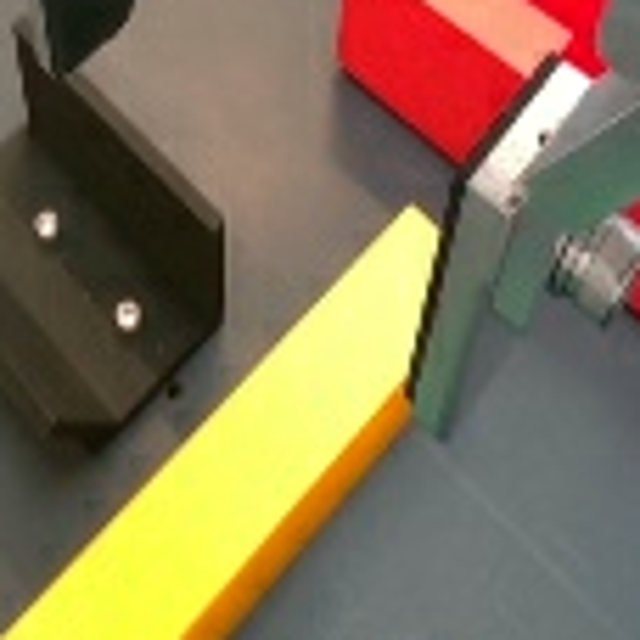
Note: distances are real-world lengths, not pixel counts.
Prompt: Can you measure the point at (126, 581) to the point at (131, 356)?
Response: My estimate is 3.5 inches.

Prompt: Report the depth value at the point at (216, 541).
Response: 10.8 inches, roughly.

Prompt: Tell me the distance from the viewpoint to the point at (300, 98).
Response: Maybe 16.5 inches.

